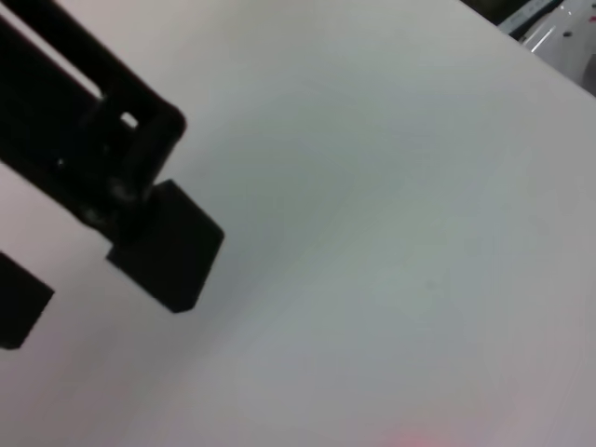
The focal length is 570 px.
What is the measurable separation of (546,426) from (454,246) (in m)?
0.071

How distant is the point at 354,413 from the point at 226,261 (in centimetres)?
7.9

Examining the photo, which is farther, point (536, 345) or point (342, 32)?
point (342, 32)

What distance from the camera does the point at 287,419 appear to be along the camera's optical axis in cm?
21.7

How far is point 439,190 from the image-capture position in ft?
0.754

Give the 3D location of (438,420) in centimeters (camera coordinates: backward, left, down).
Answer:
(-20.8, -5.3, 7.0)

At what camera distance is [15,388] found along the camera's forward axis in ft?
0.780

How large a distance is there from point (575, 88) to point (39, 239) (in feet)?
0.774

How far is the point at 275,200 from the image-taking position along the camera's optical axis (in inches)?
9.46

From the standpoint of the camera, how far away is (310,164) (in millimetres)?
242

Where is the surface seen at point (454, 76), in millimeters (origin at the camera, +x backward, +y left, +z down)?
(-241, -69, -64)

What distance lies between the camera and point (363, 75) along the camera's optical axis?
0.248 meters

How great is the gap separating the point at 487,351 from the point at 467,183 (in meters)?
0.066

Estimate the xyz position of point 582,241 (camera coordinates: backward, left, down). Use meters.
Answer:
(-0.216, -0.110, 0.005)

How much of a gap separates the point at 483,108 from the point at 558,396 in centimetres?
11.5

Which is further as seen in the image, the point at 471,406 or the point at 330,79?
the point at 330,79

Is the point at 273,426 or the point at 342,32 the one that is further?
the point at 342,32

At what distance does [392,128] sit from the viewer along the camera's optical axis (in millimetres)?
240

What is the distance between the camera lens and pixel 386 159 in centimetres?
23.7

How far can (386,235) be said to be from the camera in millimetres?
229

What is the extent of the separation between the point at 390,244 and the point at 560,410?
0.084 m
